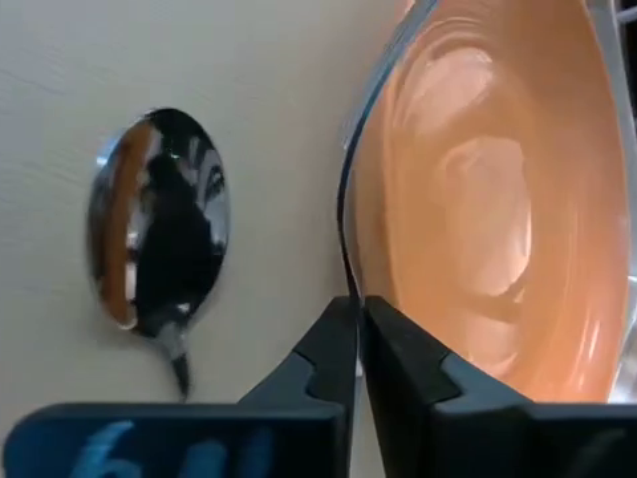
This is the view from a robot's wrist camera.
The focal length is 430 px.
Tell me which of the spot at pixel [252, 100] and the spoon seen at [157, 254] sits nearer to the lens.
the spoon seen at [157, 254]
Find the depth of the spot at pixel [242, 302].
about 128 mm
Not the pixel distance, the real one: how far is the spoon seen at [157, 254] from the spot at pixel [242, 302]?
about 31 mm
Relative to the camera, is the spot at pixel [539, 85] nearer than the spot at pixel [478, 392]? True or false?
false
Tell me the distance from the viewpoint to the spot at pixel [551, 45].
about 232 mm
does the spot at pixel [90, 173] exceed 61 mm in distance from the camera
True or false?
true
Quick one: depth of the spot at pixel [398, 159]?
about 174 mm
